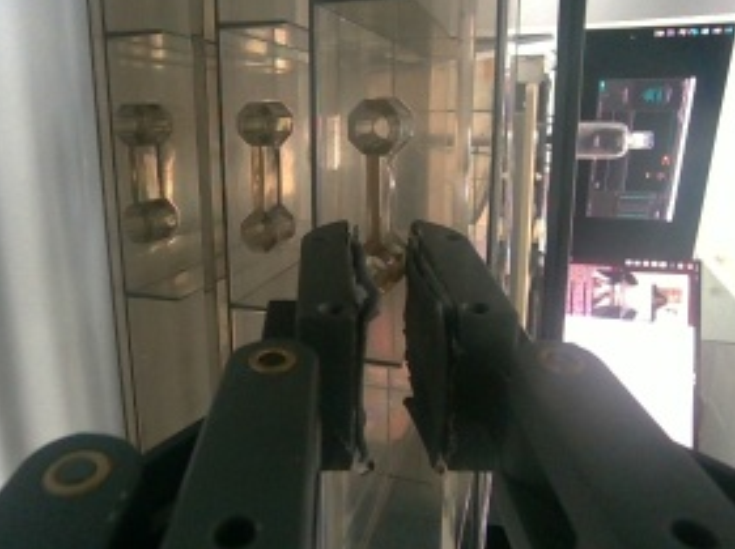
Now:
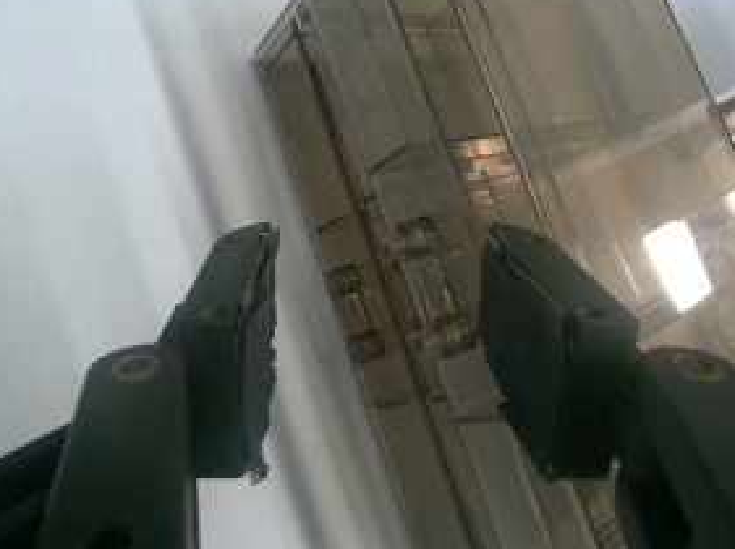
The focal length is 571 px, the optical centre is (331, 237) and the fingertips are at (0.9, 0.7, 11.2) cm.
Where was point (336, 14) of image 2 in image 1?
out of view
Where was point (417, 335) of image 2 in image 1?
[235, 223]
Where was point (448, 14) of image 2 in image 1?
out of view
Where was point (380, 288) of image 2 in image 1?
[196, 150]
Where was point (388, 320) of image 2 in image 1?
[193, 190]
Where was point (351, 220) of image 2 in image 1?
[183, 44]
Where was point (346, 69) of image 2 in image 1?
out of view
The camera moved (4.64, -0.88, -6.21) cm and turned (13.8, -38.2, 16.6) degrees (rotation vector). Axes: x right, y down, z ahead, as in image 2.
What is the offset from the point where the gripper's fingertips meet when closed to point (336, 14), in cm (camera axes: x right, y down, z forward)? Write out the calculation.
In image 1: out of view, so can't triangulate
Depth by eye ≈ 19.0 cm
Right of the camera = (x − centre x) × depth ÷ focal length = (336 − 331) × 19.0 ÷ 571 = 0.2 cm
Down from the camera = (y − centre y) × depth ÷ focal length = (14 − 237) × 19.0 ÷ 571 = -7.4 cm
Offset = (right, down, depth) − fingertips = (0.2, -7.4, 19.0) − (0.9, 0.7, 11.2) = (-0.7, -8.1, 7.8) cm
Between the fingers? no
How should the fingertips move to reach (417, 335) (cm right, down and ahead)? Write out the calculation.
In image 1: (235, 223)
Lens distortion: small
With the camera's turn undone = (235, 223) rotated by (-13.8, 38.2, -16.6) degrees = (665, 343)
Disparity in x = 665 − 417 = 248 px
Pixels from centre = 665 − 331 = 334 px
Depth = (focal length × move right − pixels from centre × move ahead) ÷ disparity = (571 × 4.64 − 334 × (-6.21)) ÷ 248 = (2649.44 − (-2074.14)) ÷ 248 = 4723.58 ÷ 248 = 19.0 cm
Right of the camera = (x − centre x) × depth ÷ focal length = (417 − 331) × 19.0 ÷ 571 = 2.9 cm
Down from the camera = (y − centre y) × depth ÷ focal length = (335 − 237) × 19.0 ÷ 571 = 3.3 cm
Offset = (right, down, depth) − fingertips = (2.9, 3.3, 19.0) − (0.9, 0.7, 11.2) = (2.0, 2.6, 7.8) cm
Between the fingers? no
